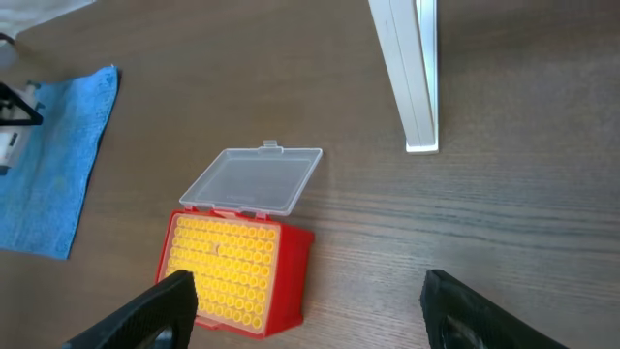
Prompt: I want to know how far the surface at (216, 309) is from the camera.
A: 5.5 cm
B: 25.1 cm
C: 11.8 cm
D: 53.7 cm
Response: B

Prompt: Distance of the surface at (540, 56) from the lens?
A: 11.6 cm
B: 5.3 cm
C: 25.3 cm
D: 55.2 cm
Response: C

Prompt: Answer this for the image: the surface at (63, 198) closer to the camera than the box at (237, 267)?
A: Yes
B: No
Response: B

Prompt: How much distance separates the camera from the surface at (282, 152)?
A: 22.3 cm
B: 15.0 cm
C: 33.1 cm
D: 49.1 cm
Response: C

